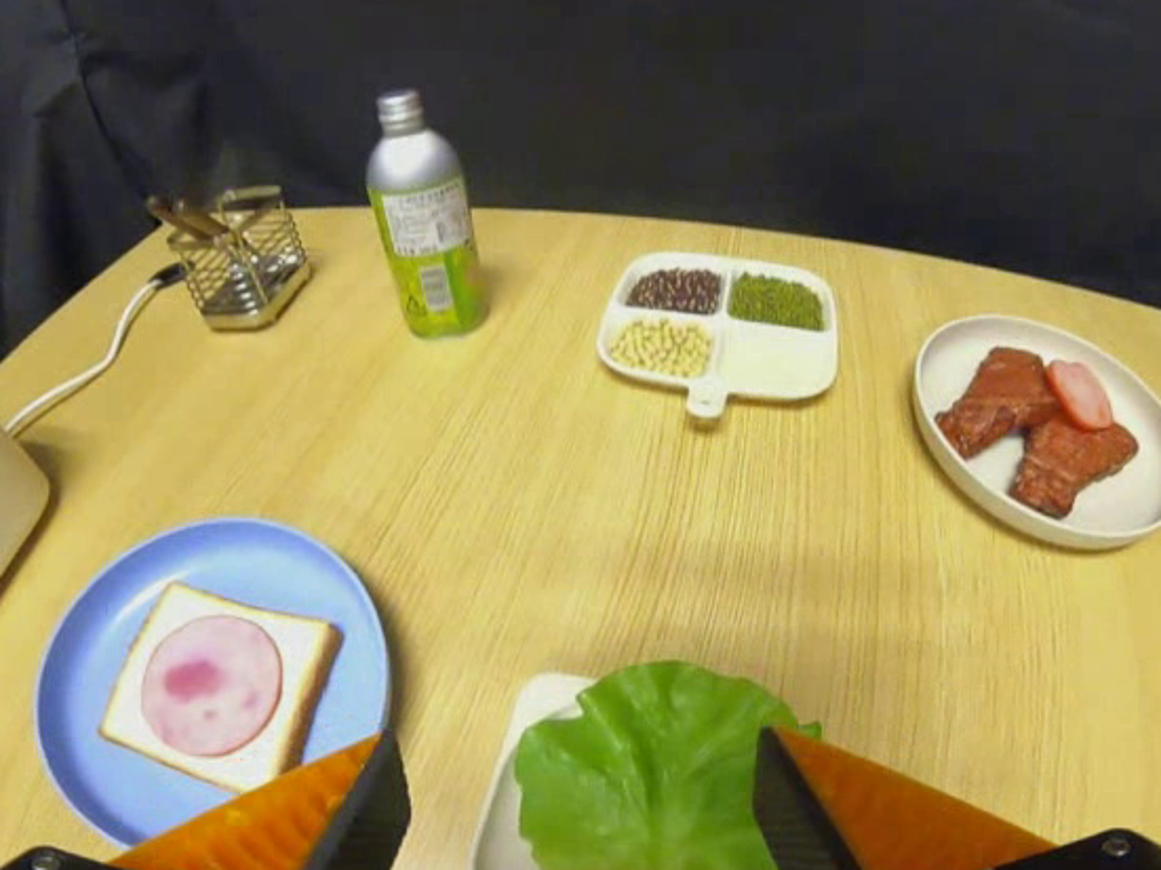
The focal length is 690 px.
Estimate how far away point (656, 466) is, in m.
0.39
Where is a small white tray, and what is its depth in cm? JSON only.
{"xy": [502, 860], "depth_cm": 23.5}
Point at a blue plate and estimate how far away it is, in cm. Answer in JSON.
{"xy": [100, 673], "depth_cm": 29.0}
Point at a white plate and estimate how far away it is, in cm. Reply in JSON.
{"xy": [1138, 502], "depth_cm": 31.7}
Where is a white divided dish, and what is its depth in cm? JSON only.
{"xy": [782, 359], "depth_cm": 42.3}
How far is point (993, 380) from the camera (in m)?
0.38
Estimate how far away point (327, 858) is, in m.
0.09
